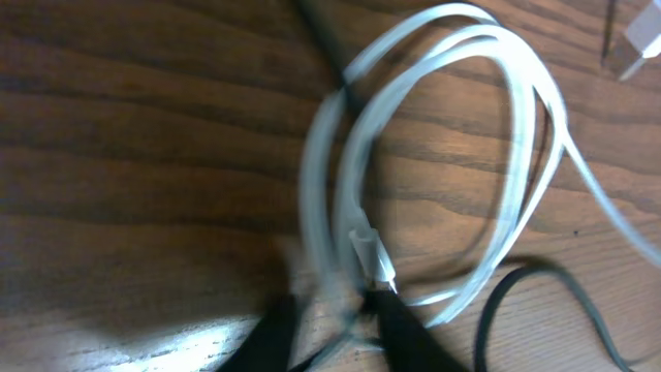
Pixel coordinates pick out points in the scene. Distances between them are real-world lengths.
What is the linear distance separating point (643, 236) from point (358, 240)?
0.623ft

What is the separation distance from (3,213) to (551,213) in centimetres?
18.0

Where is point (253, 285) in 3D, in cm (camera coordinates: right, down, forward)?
(-2.2, 2.8, 9.4)

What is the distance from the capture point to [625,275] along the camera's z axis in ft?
0.63

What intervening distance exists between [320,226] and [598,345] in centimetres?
21.0

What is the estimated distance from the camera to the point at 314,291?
4.06 inches

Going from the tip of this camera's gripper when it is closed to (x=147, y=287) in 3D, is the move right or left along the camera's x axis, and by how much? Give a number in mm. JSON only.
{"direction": "left", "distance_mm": 45}

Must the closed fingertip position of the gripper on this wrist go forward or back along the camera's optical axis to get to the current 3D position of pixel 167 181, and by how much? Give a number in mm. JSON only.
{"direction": "back", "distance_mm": 17}

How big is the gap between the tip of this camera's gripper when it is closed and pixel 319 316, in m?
0.01

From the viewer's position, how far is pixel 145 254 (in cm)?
8.0

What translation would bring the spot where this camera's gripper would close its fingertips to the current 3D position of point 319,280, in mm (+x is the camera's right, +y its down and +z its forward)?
(-3, -5, 8)

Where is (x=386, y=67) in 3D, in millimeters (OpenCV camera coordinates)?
(15, -34, 95)

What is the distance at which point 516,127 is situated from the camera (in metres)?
0.12

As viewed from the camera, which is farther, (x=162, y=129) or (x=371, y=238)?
(x=371, y=238)

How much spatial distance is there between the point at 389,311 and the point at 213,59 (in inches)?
2.78

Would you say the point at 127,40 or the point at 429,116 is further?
the point at 429,116

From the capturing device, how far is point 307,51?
85 mm

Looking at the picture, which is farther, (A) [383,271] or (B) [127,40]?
(A) [383,271]

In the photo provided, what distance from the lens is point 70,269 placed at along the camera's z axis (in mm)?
74

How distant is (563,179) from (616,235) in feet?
0.22

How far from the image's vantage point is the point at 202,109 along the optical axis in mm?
78

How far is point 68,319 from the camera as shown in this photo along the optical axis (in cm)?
7.7

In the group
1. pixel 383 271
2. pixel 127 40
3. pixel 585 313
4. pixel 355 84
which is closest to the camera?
pixel 127 40

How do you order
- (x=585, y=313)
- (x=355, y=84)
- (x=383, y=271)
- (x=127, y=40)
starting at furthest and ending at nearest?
(x=585, y=313) > (x=383, y=271) > (x=355, y=84) > (x=127, y=40)

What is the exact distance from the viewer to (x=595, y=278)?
17.8 cm

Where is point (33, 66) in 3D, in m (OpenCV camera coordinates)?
(-0.057, -0.023, 0.064)

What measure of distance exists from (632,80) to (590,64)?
3.4 cm
